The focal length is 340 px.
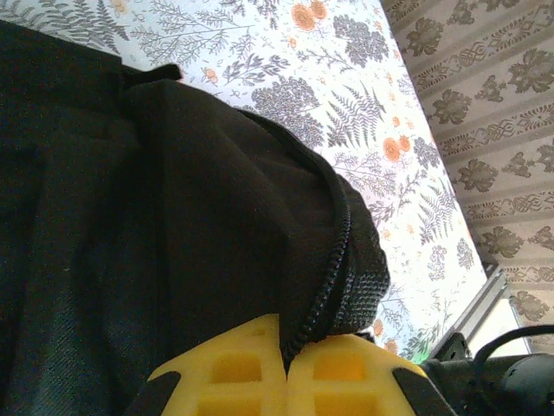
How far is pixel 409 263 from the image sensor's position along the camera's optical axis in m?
0.517

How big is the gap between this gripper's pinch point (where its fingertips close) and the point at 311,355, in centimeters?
2.4

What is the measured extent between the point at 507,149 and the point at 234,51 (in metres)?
0.503

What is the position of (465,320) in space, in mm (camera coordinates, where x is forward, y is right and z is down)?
(577, 320, 193)

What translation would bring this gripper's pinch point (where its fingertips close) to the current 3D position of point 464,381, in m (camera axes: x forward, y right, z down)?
(0.108, 0.110, 0.070)

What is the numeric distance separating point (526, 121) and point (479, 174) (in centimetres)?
12.2

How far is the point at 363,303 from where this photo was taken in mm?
76

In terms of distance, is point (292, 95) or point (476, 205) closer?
point (292, 95)

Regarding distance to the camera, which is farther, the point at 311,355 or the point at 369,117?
the point at 369,117

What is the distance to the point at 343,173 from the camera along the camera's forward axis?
46.9 centimetres

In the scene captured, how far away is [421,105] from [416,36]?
128mm

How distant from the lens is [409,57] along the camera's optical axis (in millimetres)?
663

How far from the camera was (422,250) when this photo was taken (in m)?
0.543

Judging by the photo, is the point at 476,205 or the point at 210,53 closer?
the point at 210,53

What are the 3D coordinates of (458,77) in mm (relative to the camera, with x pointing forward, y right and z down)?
(610, 326, -239)

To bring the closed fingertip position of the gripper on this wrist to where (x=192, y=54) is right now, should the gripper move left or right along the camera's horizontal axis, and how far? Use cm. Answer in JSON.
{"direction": "left", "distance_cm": 9.8}

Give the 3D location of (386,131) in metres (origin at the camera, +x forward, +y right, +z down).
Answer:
(0.542, 0.172, -0.124)

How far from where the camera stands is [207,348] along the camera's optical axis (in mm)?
73

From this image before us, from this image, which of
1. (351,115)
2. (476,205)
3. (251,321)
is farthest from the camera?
(476,205)

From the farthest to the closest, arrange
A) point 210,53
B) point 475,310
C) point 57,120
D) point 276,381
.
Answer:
1. point 475,310
2. point 210,53
3. point 57,120
4. point 276,381

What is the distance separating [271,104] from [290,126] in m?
0.036

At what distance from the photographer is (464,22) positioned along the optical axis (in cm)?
57.3

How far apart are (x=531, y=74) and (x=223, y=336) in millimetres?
656

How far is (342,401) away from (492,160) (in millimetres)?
686

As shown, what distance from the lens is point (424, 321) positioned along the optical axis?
51.5 cm

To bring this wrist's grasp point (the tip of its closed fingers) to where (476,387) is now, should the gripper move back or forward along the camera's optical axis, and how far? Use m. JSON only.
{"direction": "forward", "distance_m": 0.100}

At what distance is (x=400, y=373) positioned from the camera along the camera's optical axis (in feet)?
0.204
